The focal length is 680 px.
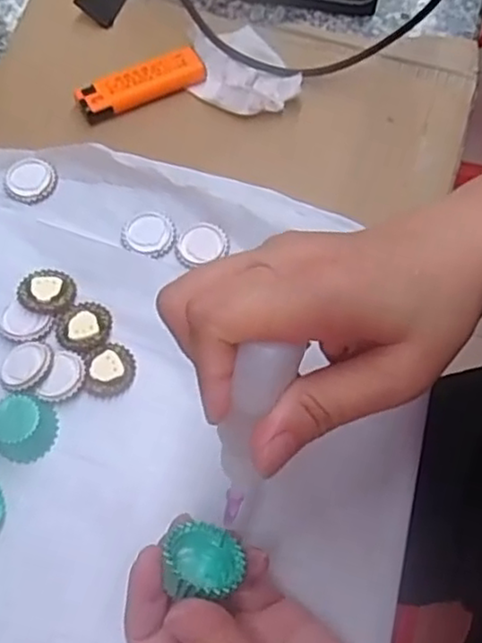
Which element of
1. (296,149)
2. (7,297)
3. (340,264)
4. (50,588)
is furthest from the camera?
(296,149)

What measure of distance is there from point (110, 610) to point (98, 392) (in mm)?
104

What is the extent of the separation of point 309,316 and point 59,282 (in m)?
0.20

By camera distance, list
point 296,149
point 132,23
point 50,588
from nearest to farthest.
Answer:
point 50,588 → point 296,149 → point 132,23

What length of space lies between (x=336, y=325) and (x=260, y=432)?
41 millimetres

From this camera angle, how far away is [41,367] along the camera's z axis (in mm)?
350

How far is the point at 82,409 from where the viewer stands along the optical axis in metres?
0.35

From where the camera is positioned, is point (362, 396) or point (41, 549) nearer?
point (362, 396)

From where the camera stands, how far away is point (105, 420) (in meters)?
0.35

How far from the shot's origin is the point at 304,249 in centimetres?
21.6

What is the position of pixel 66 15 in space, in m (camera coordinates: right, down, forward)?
(-0.116, -0.205, 0.474)

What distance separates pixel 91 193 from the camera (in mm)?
399

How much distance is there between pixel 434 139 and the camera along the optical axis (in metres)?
0.42

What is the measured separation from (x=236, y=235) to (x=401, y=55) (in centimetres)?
18.9

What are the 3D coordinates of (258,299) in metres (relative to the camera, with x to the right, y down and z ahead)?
(0.005, -0.007, 0.204)

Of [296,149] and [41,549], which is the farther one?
[296,149]

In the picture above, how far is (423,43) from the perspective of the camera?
0.46 metres

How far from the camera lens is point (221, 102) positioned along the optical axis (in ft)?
1.41

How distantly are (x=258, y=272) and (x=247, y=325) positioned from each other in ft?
0.06

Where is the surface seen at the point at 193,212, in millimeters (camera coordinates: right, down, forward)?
(-26, -60, 384)

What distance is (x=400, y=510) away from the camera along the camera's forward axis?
32.1cm

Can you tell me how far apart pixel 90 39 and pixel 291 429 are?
1.165 feet

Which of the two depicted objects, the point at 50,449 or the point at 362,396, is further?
the point at 50,449
